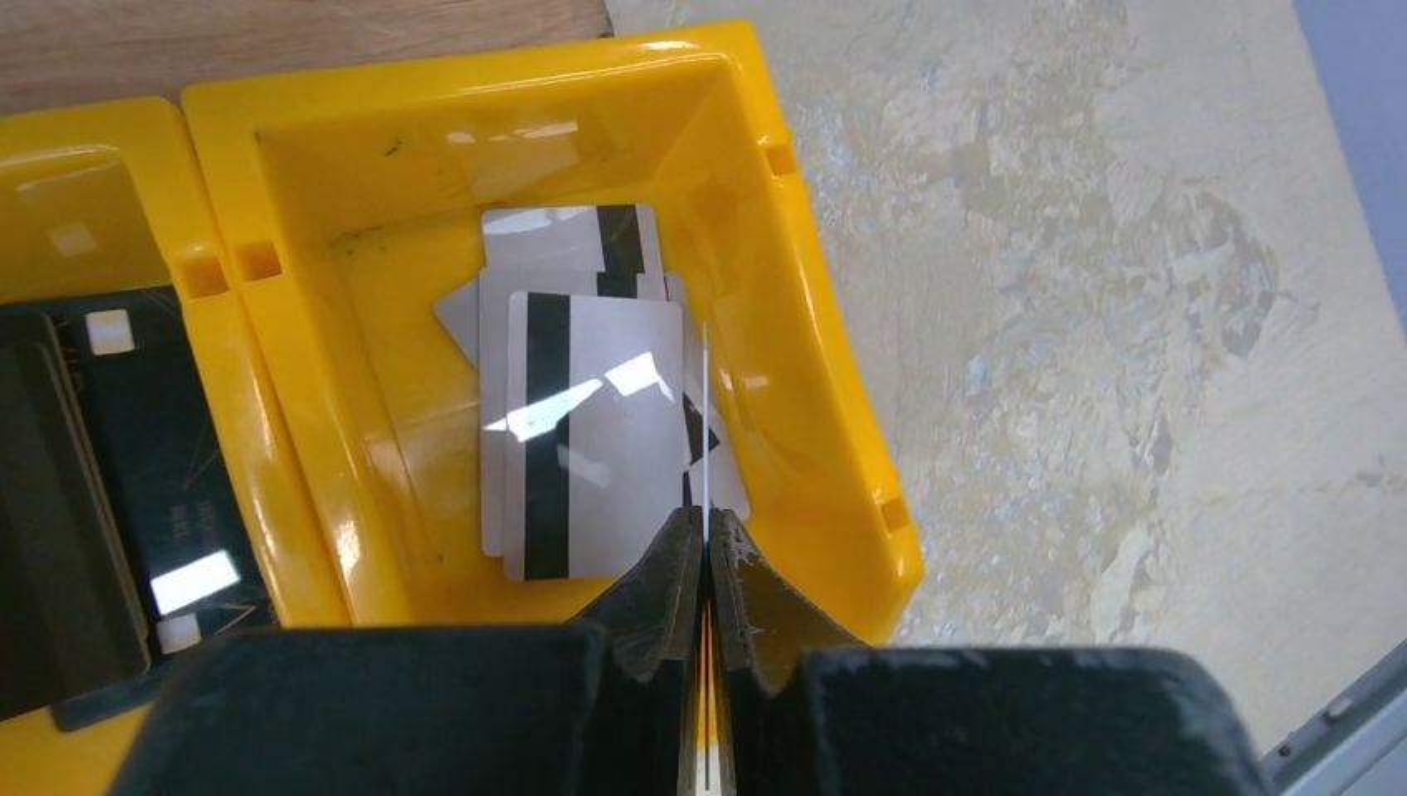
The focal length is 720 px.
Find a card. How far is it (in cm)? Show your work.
Pixel: (593, 456)
Edges: (592, 298), (595, 576)
Size in the image = sqrt((595 - 592)^2 + (576 - 298)^2) = 278 px
Physical size: about 8.5 cm
Depth = focal length * physical size / size in the image = 720 * 8.5 / 278 = 22.0 cm
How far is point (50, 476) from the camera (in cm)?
17.3
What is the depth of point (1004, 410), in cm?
27.9
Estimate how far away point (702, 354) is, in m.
0.233
